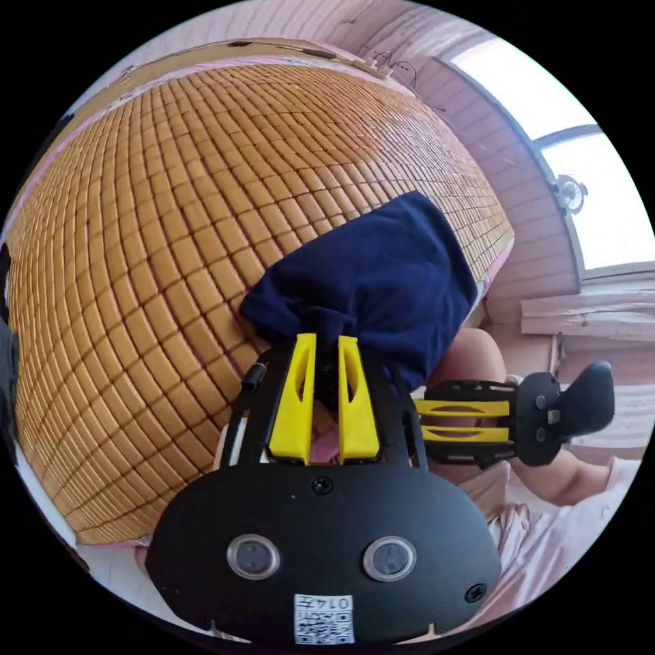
Input: Which is closer to the camera if you compare the point at x=250, y=400 and the point at x=495, y=293?
Output: point at x=250, y=400
Input: Which is closer to the camera if you compare the point at x=289, y=211 and the point at x=181, y=344?
Output: point at x=181, y=344
Input: Which is closer to the camera if you compare the point at x=361, y=204 and the point at x=364, y=443?
Output: point at x=364, y=443
Input: Please report the distance between the lens and the point at x=169, y=337. Report lengths in m.
Output: 0.153
Input: Say how far the point at x=495, y=293 is from the point at x=181, y=344. Report lengths in m.
Output: 2.170
